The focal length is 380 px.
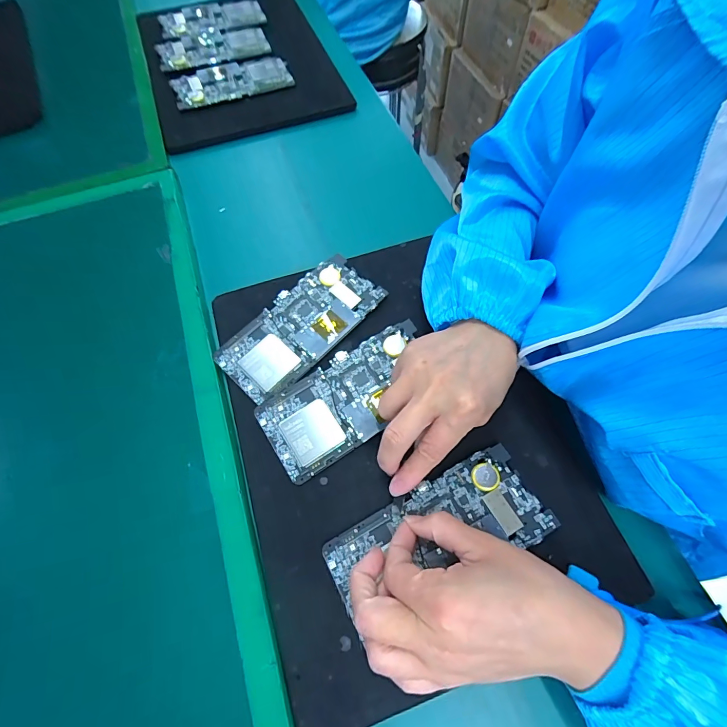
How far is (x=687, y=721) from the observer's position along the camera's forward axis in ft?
0.56

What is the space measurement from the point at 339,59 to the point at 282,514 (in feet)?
3.36

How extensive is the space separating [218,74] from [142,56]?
103 mm

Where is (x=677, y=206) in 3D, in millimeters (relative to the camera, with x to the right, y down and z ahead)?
(165, -83, 197)

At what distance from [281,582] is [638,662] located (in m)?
0.21

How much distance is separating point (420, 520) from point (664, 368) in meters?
0.17

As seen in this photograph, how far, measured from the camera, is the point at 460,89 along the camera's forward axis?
4.100 ft

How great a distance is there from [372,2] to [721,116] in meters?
0.98

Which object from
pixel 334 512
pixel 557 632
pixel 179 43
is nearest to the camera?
pixel 557 632

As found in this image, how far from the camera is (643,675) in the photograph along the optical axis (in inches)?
7.24

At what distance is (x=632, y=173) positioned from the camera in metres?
0.22

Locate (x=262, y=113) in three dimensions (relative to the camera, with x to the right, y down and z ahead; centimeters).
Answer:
(-13.0, -32.2, 48.3)

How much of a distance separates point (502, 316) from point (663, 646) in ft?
0.67

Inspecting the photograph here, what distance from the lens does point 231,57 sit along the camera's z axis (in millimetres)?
532

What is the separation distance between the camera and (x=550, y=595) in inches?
7.90

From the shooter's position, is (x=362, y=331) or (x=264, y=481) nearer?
(x=264, y=481)

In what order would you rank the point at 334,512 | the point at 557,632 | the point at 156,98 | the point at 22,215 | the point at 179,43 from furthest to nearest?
the point at 179,43
the point at 156,98
the point at 22,215
the point at 334,512
the point at 557,632

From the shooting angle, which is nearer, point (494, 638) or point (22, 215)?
point (494, 638)

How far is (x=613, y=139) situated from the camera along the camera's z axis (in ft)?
0.74

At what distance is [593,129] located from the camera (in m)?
0.24

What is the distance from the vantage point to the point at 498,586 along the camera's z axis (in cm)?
20.1

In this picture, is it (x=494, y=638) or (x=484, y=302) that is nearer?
(x=494, y=638)

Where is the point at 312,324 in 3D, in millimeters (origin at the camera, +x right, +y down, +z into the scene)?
(-46, -35, 340)
